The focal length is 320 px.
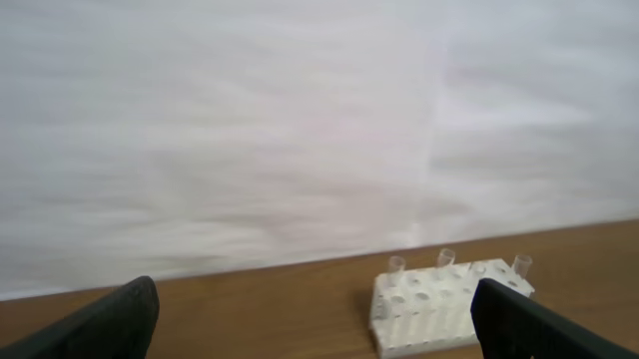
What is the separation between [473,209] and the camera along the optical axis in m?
0.56

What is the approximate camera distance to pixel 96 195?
430 millimetres

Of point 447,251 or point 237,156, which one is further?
point 447,251

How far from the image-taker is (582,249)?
569 millimetres

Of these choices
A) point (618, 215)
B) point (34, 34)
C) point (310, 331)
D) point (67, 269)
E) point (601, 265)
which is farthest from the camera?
point (618, 215)

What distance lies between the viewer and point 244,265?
0.53 metres

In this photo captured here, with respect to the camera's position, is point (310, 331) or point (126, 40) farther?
point (310, 331)

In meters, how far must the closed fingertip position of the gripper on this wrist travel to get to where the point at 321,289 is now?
0.42

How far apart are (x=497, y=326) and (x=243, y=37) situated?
14.67 inches

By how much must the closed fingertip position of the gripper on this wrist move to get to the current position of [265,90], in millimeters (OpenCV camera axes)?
(-61, -148, 306)

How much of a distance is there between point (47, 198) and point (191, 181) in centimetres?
18.3

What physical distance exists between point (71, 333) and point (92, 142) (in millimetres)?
405

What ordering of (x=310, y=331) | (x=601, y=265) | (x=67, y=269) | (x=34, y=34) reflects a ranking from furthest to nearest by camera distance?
(x=601, y=265) > (x=67, y=269) > (x=310, y=331) > (x=34, y=34)

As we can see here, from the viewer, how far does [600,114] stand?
0.52 metres

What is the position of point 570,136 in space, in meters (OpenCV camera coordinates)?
(0.422, -0.073, 0.527)

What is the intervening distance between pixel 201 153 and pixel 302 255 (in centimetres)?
23.8

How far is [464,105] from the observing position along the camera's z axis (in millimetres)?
464

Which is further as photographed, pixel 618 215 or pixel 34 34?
pixel 618 215

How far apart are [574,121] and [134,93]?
64.3 cm

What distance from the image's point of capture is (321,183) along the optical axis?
1.585 feet

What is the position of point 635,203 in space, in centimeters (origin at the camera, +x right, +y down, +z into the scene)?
(64.1, 4.7, 63.9)

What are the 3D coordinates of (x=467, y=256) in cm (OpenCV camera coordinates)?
(26.6, 13.2, 55.7)

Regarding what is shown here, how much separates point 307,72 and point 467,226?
40.2 cm

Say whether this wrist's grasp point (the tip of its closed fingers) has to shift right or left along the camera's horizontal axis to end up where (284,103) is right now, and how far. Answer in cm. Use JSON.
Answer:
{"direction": "left", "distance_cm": 3.8}

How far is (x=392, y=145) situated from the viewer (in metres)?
0.47

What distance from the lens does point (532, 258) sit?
1.807 feet

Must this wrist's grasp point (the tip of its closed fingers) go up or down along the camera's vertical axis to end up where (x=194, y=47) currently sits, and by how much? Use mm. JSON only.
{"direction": "up", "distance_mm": 187}
